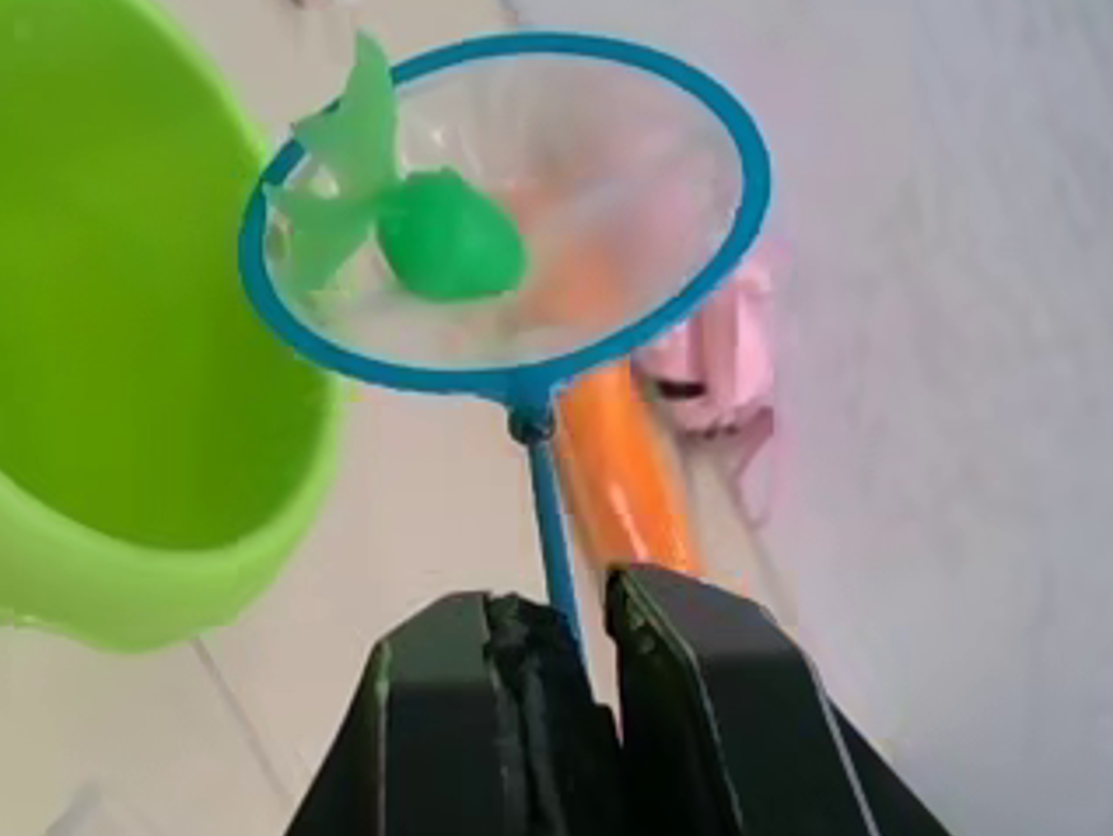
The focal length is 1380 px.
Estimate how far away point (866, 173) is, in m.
0.601
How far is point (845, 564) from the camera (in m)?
0.701
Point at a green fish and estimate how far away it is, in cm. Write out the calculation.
Position in the image: (446, 229)
Opposite edges: (284, 281), (425, 172)
Apparent span = √((425 − 284)² + (281 − 172)²) = 178 px
Real span ≈ 2.6 cm
Distance = focal length × real span / apparent span = 1380 × 2.6 / 178 = 20.2 cm
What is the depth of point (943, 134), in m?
0.580
